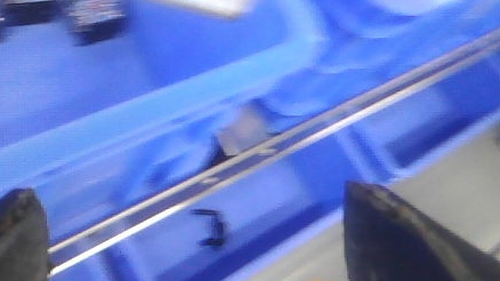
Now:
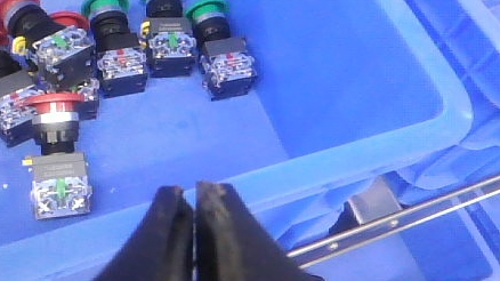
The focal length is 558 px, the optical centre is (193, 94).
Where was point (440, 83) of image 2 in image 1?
[287, 10]
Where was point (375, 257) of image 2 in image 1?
[267, 185]
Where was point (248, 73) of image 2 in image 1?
[111, 15]
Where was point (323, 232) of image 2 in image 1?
[194, 168]
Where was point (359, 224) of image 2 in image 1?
[228, 156]
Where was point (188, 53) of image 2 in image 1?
out of view
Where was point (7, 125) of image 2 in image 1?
out of view
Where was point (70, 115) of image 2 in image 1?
out of view
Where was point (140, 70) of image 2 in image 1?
out of view
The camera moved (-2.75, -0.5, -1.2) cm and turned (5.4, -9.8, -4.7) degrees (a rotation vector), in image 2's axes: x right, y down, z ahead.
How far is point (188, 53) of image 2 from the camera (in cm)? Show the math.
In image 1: out of view, so can't triangulate
Depth by eye ~ 43.0 cm
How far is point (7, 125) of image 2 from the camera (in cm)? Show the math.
In image 1: out of view, so can't triangulate
Depth by eye ~ 37.0 cm
